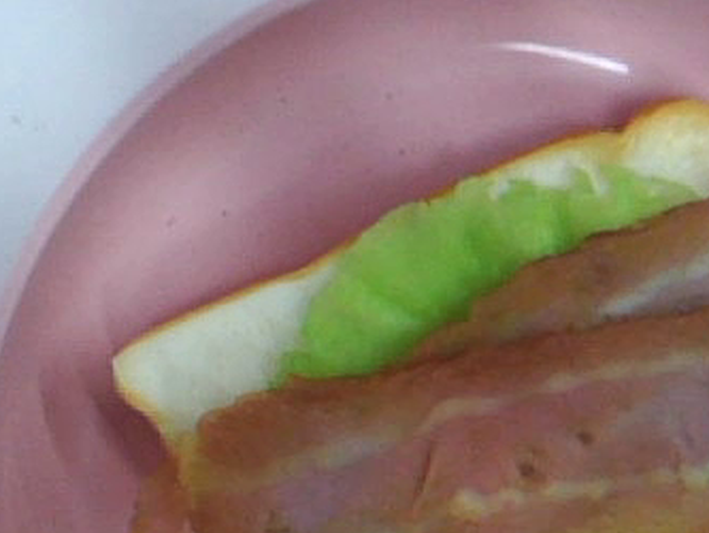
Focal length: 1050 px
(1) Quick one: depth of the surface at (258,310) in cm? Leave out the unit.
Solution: 19.2
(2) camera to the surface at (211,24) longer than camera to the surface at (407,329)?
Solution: Yes
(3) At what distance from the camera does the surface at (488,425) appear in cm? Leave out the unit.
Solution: 18.2
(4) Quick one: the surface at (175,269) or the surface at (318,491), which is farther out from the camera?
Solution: surface at (175,269)
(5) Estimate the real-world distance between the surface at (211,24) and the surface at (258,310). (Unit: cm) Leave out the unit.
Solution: 6.5
